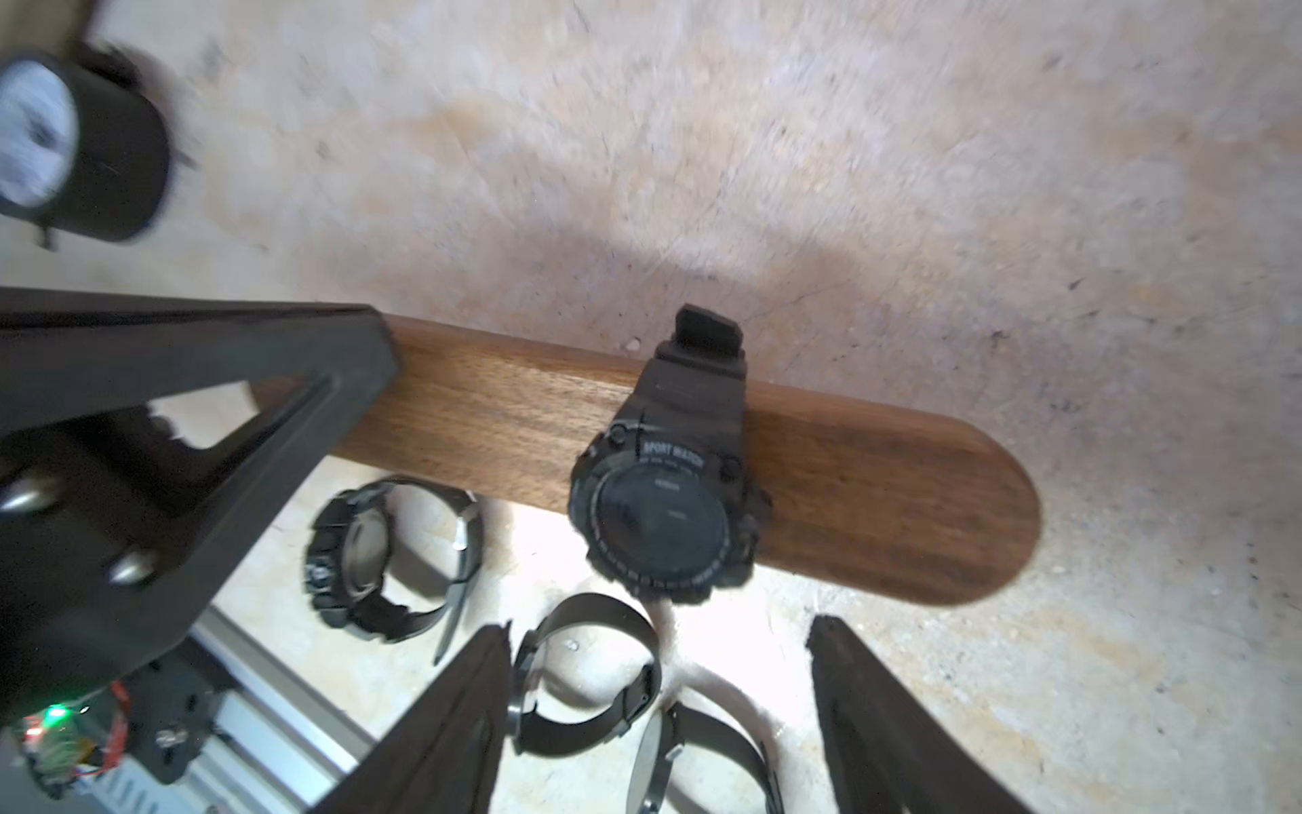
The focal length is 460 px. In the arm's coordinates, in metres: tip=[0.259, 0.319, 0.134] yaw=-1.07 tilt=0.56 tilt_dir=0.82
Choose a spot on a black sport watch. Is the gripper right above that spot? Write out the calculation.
Black sport watch: at (671, 510)
Going straight down, the gripper lands at: (679, 606)
Error right in the picture ≈ 0.000 m
Error up in the picture ≈ 0.026 m
Picture right, in the arm's axes = (cos(yaw), sin(yaw)) = (cos(-1.07), sin(-1.07)) = (0.480, -0.877)
Picture up, in the arm's axes = (-sin(yaw), cos(yaw)) = (0.877, 0.480)
Move = error right * picture right + error up * picture up = 0.000 * (0.480, -0.877) + 0.026 * (0.877, 0.480) = (0.023, 0.012) m
Goal = tip + move = (0.259, 0.319) + (0.023, 0.012) = (0.282, 0.331) m
Distance to move = sqrt(0.023^2 + 0.012^2) = 0.026 m
Lined up (within 0.02 m)? 0.026 >= 0.02, so no
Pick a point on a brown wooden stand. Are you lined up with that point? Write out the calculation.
Brown wooden stand: at (906, 504)
Going straight down, the gripper lands at: (679, 606)
Error right in the picture ≈ 0.061 m
Error up in the picture ≈ 0.027 m
Picture right, in the arm's axes = (cos(yaw), sin(yaw)) = (cos(-1.07), sin(-1.07)) = (0.480, -0.877)
Picture up, in the arm's axes = (-sin(yaw), cos(yaw)) = (0.877, 0.480)
Move = error right * picture right + error up * picture up = 0.061 * (0.480, -0.877) + 0.027 * (0.877, 0.480) = (0.053, -0.041) m
Goal = tip + move = (0.259, 0.319) + (0.053, -0.041) = (0.312, 0.278) m
Distance to move = sqrt(0.053^2 + (-0.041)^2) = 0.067 m
Lined up (within 0.02 m)? 0.067 >= 0.02, so no
